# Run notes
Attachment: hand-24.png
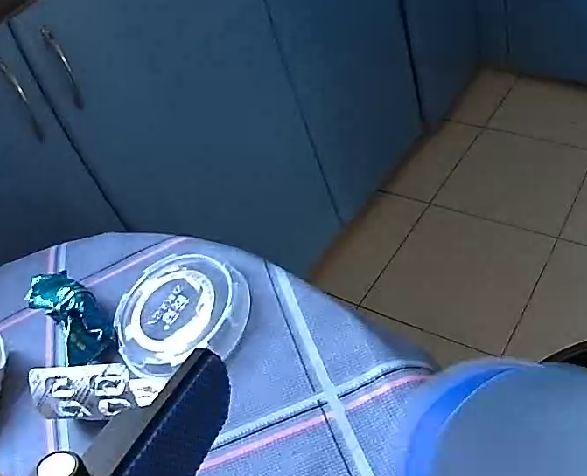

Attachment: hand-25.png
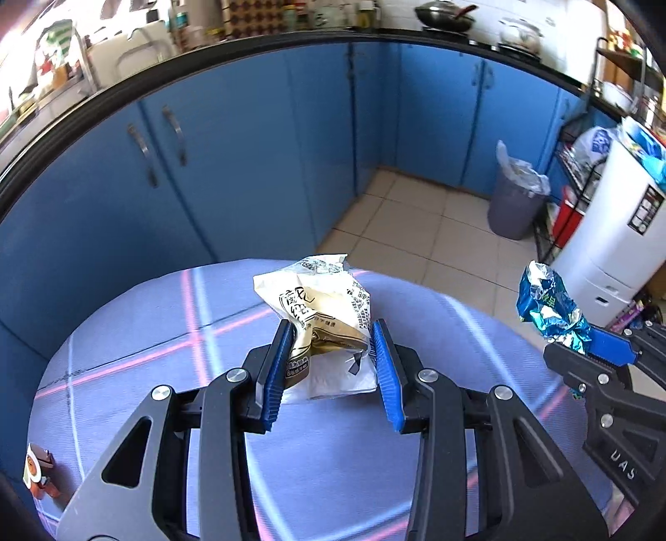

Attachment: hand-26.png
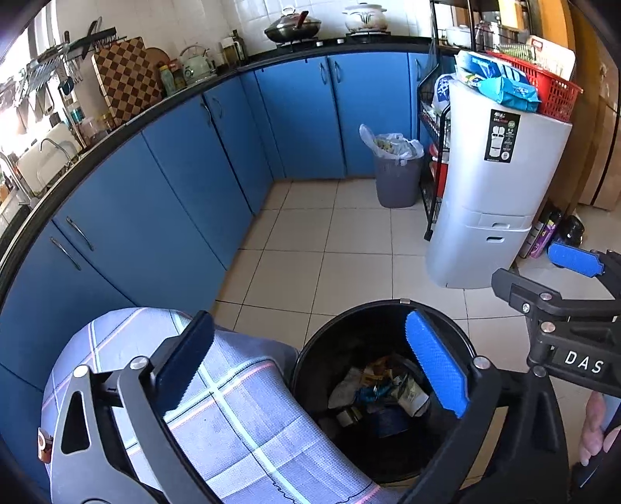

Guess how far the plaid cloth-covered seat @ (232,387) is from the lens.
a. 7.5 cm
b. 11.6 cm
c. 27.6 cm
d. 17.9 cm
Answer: d.
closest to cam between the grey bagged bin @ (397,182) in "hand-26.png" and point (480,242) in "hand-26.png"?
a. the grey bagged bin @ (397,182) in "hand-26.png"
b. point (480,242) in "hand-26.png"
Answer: b.
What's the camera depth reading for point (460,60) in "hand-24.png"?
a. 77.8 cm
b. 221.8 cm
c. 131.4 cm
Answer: c.
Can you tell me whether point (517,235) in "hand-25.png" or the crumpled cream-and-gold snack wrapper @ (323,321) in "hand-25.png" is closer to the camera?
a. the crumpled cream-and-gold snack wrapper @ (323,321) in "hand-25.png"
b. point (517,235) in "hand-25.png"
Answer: a.
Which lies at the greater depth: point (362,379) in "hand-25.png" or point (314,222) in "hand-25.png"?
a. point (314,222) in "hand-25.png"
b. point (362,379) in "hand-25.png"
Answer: a.
